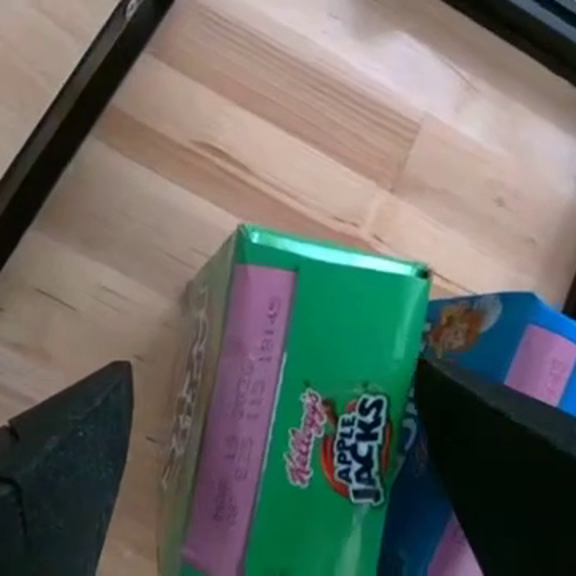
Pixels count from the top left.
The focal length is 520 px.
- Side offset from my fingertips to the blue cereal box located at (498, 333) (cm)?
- 4.8 cm to the right
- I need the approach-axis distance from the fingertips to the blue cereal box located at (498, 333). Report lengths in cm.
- 0.8 cm
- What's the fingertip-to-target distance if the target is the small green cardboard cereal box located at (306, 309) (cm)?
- 1.9 cm
